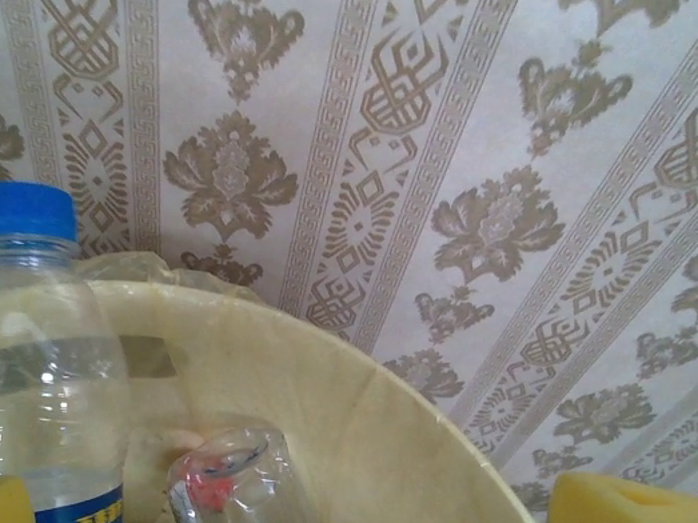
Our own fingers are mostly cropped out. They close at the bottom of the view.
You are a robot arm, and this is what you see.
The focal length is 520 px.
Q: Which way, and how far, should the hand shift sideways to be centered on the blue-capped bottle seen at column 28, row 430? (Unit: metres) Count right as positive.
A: -0.076
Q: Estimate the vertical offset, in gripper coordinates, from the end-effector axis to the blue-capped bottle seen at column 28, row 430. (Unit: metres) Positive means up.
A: -0.027
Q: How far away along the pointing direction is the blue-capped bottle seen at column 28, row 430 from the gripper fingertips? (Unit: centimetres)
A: 5.2
